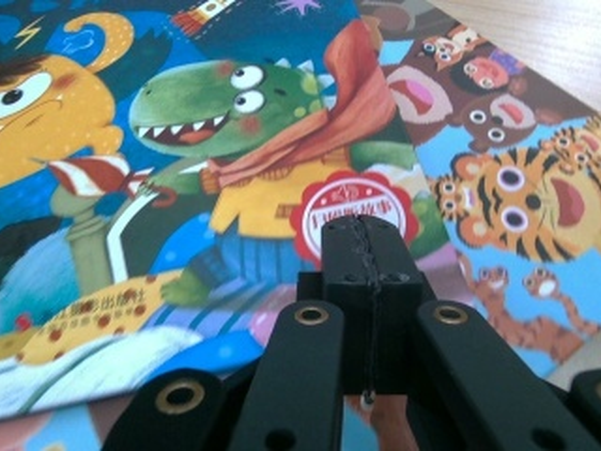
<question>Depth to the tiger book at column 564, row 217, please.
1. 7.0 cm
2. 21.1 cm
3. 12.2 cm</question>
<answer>3. 12.2 cm</answer>
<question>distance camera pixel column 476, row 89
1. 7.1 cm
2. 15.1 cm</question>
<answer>2. 15.1 cm</answer>
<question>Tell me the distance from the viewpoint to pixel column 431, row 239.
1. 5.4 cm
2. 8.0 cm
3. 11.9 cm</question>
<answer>3. 11.9 cm</answer>
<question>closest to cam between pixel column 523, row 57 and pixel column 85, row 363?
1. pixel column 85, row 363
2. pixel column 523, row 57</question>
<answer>1. pixel column 85, row 363</answer>
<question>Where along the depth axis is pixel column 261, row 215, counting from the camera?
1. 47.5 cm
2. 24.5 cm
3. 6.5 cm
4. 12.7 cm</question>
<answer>4. 12.7 cm</answer>
